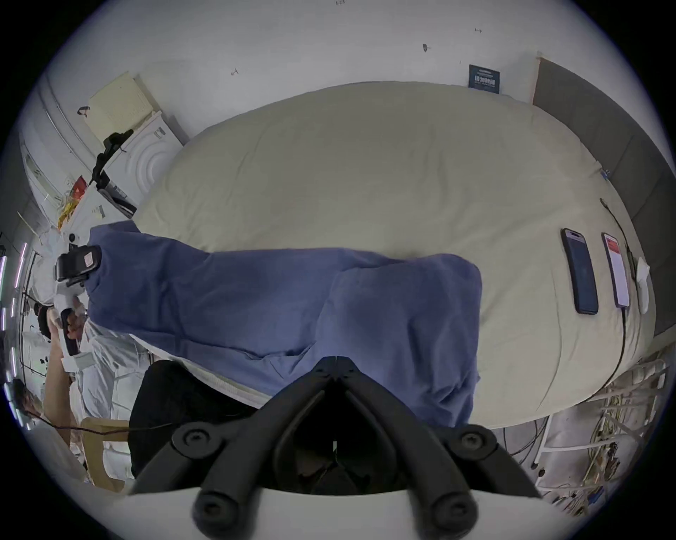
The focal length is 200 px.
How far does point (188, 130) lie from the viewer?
37.81 inches

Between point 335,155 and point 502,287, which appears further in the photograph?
point 335,155

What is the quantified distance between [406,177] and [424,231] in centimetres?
11.4

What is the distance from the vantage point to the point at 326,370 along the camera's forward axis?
88 millimetres

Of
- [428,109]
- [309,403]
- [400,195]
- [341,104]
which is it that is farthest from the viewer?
[341,104]

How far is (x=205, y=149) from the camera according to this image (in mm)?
650

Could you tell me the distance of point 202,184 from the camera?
47.3 cm

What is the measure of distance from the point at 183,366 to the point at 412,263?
463 mm

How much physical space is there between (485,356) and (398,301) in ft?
0.436

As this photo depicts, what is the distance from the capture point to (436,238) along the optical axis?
0.816ft

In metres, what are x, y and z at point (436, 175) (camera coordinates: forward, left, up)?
(0.293, -0.170, 0.163)

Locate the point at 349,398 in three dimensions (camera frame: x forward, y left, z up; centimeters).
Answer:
(6.9, -0.5, -5.1)

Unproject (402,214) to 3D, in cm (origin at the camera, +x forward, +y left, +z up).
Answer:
(27.6, -9.5, 8.1)

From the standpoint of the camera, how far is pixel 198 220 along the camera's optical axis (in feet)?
1.289

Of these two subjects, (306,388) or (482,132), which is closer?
(306,388)

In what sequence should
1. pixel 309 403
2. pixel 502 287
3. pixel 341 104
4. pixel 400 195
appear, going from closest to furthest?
pixel 309 403
pixel 502 287
pixel 400 195
pixel 341 104

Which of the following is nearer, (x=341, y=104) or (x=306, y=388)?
(x=306, y=388)

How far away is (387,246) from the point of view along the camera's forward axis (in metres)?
0.260

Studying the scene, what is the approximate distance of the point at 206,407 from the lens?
26.1 centimetres

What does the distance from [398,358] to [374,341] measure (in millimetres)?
26

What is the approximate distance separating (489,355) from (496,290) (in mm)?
81

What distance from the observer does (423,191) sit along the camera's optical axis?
286 millimetres

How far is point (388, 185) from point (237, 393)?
0.428 m
